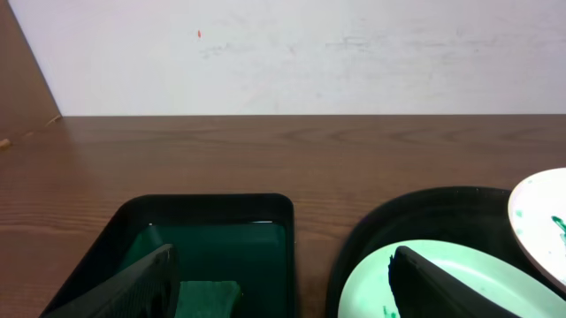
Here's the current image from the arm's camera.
the top plate @ (537, 200) horizontal side vs hand:
Right.
